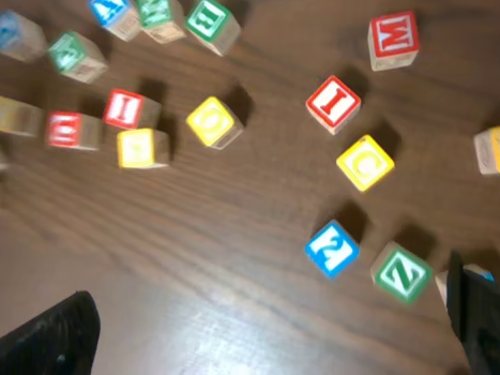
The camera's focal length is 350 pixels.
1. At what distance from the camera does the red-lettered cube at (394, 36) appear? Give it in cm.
25 centimeters
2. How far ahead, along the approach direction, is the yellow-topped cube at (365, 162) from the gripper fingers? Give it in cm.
16 centimeters
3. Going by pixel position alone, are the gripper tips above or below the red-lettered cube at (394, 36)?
Below
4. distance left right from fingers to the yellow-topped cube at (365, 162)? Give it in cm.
Right: 7 centimeters
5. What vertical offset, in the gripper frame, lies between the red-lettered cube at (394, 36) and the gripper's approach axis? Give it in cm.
Up: 6 centimeters
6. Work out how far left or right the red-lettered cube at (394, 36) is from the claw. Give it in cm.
Right: 9 centimeters
